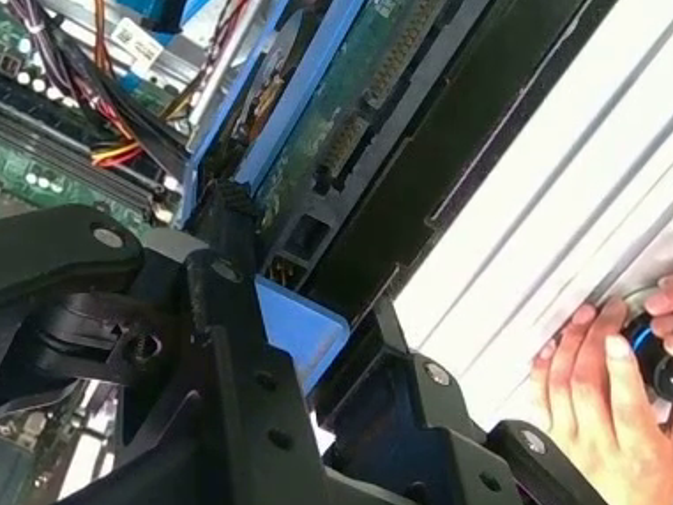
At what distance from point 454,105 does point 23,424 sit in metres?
0.435

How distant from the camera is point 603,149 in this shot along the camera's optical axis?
0.452 m

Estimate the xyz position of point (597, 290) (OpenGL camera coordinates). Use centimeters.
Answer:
(17.3, -2.6, -49.3)

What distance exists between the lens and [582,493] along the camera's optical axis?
0.110m

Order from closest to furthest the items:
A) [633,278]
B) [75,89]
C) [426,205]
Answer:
[426,205] → [75,89] → [633,278]

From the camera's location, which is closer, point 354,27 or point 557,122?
point 354,27

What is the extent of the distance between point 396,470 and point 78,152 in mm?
344

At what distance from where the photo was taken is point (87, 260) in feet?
0.316

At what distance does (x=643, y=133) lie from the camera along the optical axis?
451 mm

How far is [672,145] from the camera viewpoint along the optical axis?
1.494 ft

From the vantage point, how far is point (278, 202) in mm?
135

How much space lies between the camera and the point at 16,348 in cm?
9.6

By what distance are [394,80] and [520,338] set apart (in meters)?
0.416

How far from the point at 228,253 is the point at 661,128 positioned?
1.298ft

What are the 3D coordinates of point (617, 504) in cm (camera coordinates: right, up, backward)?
(19.0, -17.1, -49.1)

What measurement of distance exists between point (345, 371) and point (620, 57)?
14.32 inches

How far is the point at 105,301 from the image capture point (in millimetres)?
102

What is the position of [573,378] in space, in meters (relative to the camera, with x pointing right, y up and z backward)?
(0.154, -0.084, -0.478)

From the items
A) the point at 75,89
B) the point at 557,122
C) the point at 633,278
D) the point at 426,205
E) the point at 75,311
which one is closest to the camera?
the point at 75,311

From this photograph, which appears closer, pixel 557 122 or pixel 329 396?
pixel 329 396

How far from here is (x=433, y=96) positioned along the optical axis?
11.6cm

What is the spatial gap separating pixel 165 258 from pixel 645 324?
1.401 ft

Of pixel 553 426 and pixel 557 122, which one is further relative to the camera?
pixel 553 426
